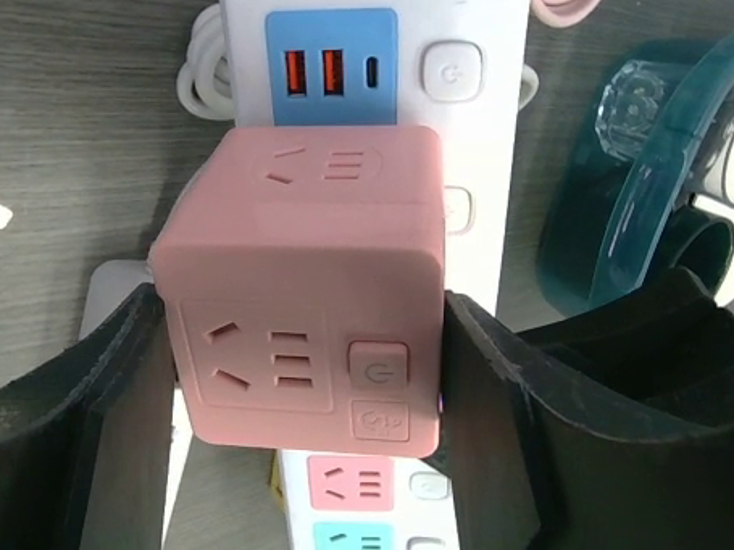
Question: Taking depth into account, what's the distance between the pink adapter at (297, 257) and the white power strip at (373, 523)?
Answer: 18.8 cm

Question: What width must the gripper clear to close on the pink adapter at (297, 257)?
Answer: I'd put it at 5.6 cm.

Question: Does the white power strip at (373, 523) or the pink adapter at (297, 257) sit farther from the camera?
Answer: Looks like the white power strip.

